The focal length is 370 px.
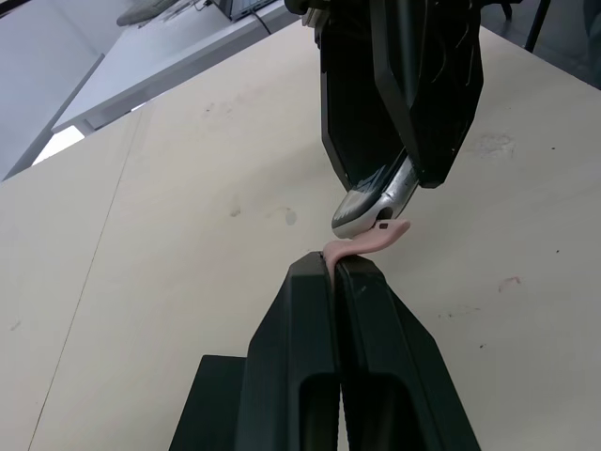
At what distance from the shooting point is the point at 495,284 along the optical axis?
0.175 meters

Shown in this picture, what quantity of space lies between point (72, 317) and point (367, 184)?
0.301m

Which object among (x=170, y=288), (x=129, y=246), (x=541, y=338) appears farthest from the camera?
(x=129, y=246)

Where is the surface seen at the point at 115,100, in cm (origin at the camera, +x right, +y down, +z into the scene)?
(-42.9, -29.6, 86.0)

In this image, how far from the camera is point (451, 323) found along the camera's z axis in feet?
0.565

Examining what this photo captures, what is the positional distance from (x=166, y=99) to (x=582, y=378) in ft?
2.012

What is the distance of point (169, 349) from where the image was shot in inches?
9.33

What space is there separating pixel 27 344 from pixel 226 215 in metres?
0.202

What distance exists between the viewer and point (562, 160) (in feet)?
0.673

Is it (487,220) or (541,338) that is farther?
(487,220)

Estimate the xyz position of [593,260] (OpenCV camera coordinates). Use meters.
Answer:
(0.132, 0.015, 0.163)

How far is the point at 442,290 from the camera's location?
0.185m

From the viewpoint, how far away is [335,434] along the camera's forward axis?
0.062 m

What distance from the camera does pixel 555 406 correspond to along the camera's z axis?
134 mm

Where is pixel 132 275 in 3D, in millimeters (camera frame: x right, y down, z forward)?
(-139, 41, 309)

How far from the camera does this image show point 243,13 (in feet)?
2.501

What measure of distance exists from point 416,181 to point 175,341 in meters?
0.197

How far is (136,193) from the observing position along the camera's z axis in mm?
412

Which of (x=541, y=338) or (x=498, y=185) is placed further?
(x=498, y=185)

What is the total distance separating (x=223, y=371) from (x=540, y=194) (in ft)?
0.643

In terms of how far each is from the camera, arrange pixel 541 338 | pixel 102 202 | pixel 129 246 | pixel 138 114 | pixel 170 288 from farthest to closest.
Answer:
pixel 138 114, pixel 102 202, pixel 129 246, pixel 170 288, pixel 541 338

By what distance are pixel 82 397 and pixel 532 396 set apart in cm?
25.9

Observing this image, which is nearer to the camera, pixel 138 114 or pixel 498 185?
pixel 498 185
